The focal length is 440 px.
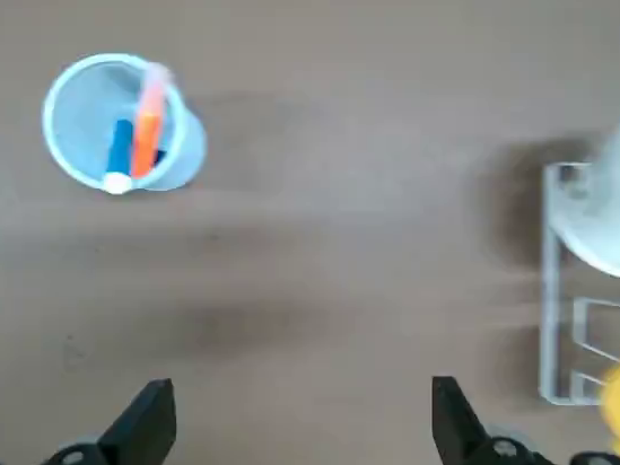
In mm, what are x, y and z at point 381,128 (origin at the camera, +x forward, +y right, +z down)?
(392, 65, -94)

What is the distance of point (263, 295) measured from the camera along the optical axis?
0.400 m

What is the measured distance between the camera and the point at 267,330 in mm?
402

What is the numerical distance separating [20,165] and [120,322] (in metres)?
0.161

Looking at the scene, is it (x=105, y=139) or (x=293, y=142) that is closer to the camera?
(x=105, y=139)

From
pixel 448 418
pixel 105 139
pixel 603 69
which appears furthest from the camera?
pixel 603 69

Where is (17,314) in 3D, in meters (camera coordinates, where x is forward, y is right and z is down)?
(0.397, -0.258, 0.072)

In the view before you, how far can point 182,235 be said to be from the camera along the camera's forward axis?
395 millimetres

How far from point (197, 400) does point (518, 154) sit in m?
0.373

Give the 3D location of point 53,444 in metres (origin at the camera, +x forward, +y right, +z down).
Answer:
(0.405, -0.230, 0.191)

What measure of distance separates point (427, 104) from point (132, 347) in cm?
34.5

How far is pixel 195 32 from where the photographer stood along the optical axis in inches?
15.07

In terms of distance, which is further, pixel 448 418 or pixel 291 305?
pixel 291 305

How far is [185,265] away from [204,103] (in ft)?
0.476

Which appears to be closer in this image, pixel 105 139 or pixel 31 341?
pixel 105 139

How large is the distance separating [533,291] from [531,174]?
111 millimetres

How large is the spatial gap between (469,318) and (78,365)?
359 mm

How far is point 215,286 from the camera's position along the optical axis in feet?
1.308

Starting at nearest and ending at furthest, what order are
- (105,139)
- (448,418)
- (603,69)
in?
1. (448,418)
2. (105,139)
3. (603,69)

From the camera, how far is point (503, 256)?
1.316ft

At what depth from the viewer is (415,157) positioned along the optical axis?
39.4 centimetres

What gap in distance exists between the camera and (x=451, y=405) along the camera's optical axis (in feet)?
0.379

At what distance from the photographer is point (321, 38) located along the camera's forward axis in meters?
0.385
